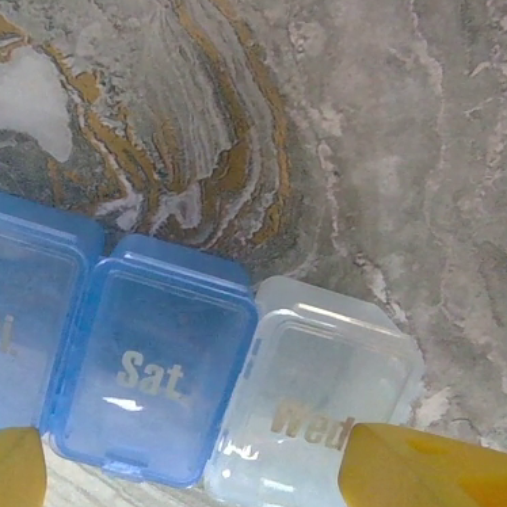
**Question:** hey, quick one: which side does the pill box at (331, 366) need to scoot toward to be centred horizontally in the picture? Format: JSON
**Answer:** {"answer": "left"}

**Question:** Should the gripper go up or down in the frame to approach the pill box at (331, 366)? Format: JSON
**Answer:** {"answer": "up"}

